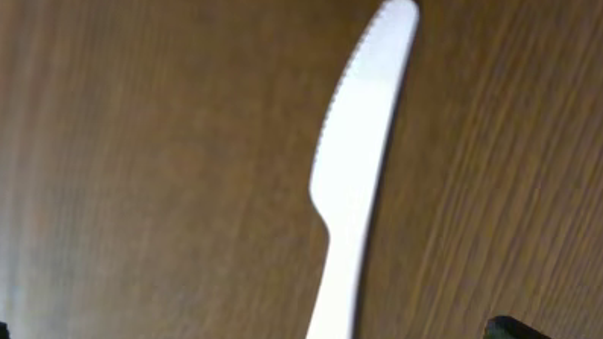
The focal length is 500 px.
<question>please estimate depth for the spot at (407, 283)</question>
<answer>19.3 cm</answer>
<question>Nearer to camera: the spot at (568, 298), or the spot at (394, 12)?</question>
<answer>The spot at (394, 12)</answer>
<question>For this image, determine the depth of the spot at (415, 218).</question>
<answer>18.6 cm</answer>
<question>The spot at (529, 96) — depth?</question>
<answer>17.9 cm</answer>
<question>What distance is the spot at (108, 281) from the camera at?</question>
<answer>17.5 cm</answer>
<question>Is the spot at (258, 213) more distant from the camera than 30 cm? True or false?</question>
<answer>False</answer>
